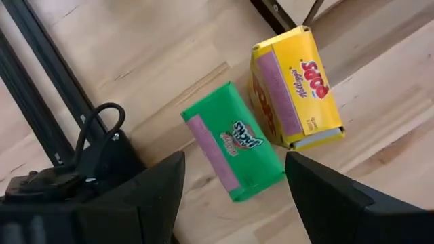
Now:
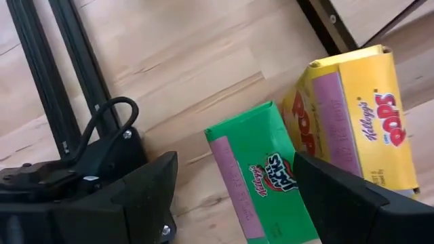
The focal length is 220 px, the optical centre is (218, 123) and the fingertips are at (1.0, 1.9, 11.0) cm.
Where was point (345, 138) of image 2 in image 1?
[285, 99]
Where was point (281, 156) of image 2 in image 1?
[243, 122]
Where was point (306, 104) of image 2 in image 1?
[259, 81]
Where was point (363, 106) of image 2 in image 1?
[294, 73]
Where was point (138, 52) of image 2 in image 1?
[113, 60]
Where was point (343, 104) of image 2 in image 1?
[280, 74]
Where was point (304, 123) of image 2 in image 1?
[262, 98]
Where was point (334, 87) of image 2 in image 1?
[272, 62]
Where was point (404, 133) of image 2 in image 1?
[327, 88]
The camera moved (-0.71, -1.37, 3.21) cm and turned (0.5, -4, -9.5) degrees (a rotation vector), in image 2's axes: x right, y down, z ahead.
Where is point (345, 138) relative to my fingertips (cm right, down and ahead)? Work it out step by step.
Match in image 1: (285, 99)
Lens distortion: small
With the camera's turn undone = (285, 99) rotated by (-0.5, 4, 9.5) degrees = (305, 113)
Disparity in x = 305 - 345 = -40 px
Pixels from centre = 305 - 218 = 87 px
Depth = (focal length * move right - pixels from centre * move ahead) / disparity = (220 * (-0.71) - 87 * 3.21) / (-40) = (-156.2 - 279.27) / (-40) = -435.47 / (-40) = 10.9 cm
Right of the camera = (x - centre x) * depth / focal length = (345 - 218) * 10.9 / 220 = 6.3 cm
Down from the camera = (y - centre y) * depth / focal length = (138 - 123) * 10.9 / 220 = 0.7 cm
From the fingertips = (right, down, depth) - fingertips = (6.3, 0.7, 10.9) - (1.0, 1.9, 11.0) = (5.3, -1.2, -0.1) cm
Between the fingers? no
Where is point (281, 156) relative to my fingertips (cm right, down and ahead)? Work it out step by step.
Match in image 1: (243, 122)
Lens distortion: small
With the camera's turn undone = (243, 122) rotated by (-0.5, 4, 9.5) degrees = (258, 129)
Disparity in y = 129 - 156 = -27 px
Pixels from centre = 129 - 123 = 6 px
Depth = (focal length * move down - pixels from centre * move ahead) / disparity = (220 * (-1.37) - 6 * 3.21) / (-27) = (-301.4 - 19.26) / (-27) = -320.66 / (-27) = 11.9 cm
Right of the camera = (x - centre x) * depth / focal length = (281 - 218) * 11.9 / 220 = 3.4 cm
Down from the camera = (y - centre y) * depth / focal length = (156 - 123) * 11.9 / 220 = 1.8 cm
From the fingertips = (right, down, depth) - fingertips = (3.4, 1.8, 11.9) - (1.0, 1.9, 11.0) = (2.4, -0.1, 0.9) cm
Between the fingers? maybe
